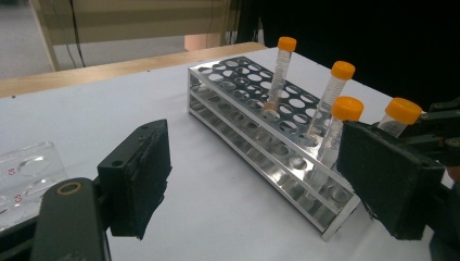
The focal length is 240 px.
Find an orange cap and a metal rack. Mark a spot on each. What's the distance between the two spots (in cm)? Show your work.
Orange cap: pixel (403, 110), depth ≈ 16.7 cm
Metal rack: pixel (230, 82), depth ≈ 29.2 cm
Offset in the image plane ≈ 13.1 cm
Depth offset = 29.2 - 16.7 = 12.5 cm
Distance = sqrt(offset in the image plane^2 + depth offset^2) = sqrt(13.1^2 + 12.5^2) = 18.1 cm
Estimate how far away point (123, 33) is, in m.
1.427
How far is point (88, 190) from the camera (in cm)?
6.1
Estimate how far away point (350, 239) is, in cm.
22.7
